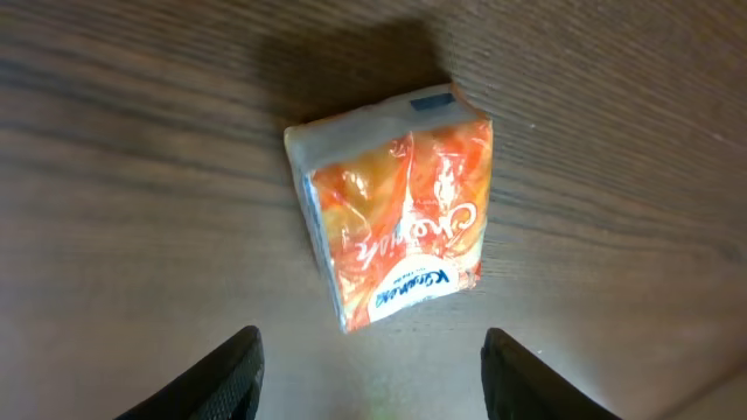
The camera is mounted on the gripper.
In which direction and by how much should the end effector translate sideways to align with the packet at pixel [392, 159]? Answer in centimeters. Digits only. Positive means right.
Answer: 0.6
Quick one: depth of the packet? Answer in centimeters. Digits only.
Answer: 9.2
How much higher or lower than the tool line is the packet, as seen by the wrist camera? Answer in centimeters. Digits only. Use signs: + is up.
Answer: 4.4
